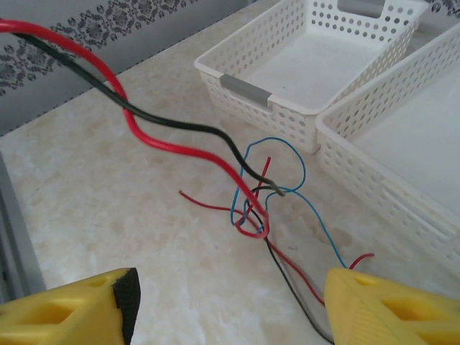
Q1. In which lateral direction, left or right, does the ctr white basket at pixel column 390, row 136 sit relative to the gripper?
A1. right

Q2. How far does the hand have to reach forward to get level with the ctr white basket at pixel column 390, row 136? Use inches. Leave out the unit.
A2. 11.2

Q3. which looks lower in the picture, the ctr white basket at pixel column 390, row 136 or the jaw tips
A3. the jaw tips

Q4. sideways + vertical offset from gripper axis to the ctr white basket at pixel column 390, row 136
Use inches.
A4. right by 8.3; down by 1.6

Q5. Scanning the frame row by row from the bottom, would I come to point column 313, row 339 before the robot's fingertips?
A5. yes

